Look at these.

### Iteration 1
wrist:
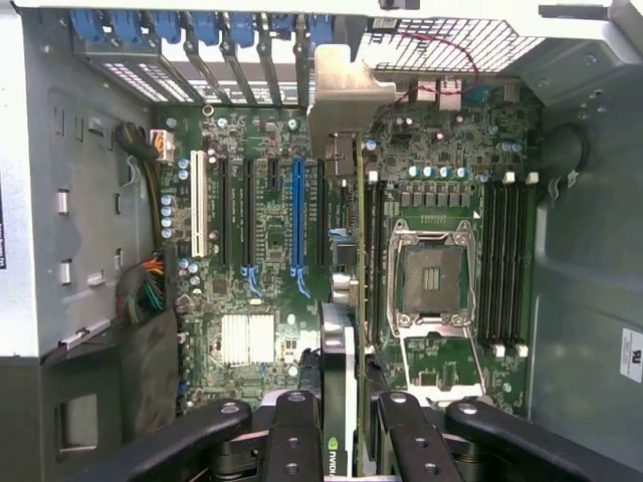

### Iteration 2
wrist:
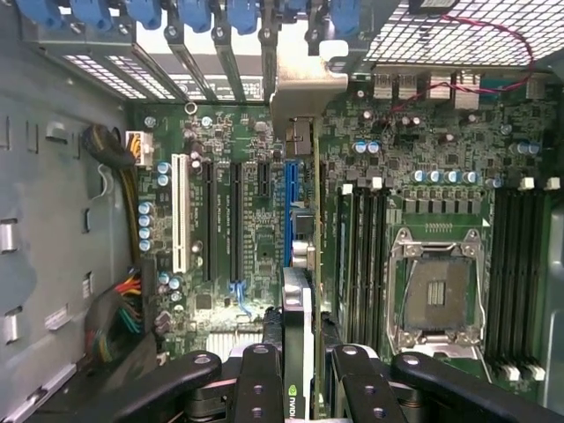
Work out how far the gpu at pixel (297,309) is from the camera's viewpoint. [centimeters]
13.4 cm
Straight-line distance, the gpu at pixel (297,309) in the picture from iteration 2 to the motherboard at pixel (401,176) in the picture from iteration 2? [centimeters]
17.0 cm
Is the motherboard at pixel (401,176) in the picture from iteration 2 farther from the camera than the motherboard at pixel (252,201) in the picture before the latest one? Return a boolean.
false
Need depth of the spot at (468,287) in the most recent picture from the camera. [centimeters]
27.2 cm
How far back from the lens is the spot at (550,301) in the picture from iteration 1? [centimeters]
32.4 cm
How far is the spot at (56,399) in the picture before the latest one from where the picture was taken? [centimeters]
19.8 cm
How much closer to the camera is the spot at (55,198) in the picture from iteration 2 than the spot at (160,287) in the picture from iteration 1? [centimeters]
13.7 cm
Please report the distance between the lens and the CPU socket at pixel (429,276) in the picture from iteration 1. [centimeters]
34.2 cm
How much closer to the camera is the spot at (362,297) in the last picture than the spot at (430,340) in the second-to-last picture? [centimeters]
7.7 cm
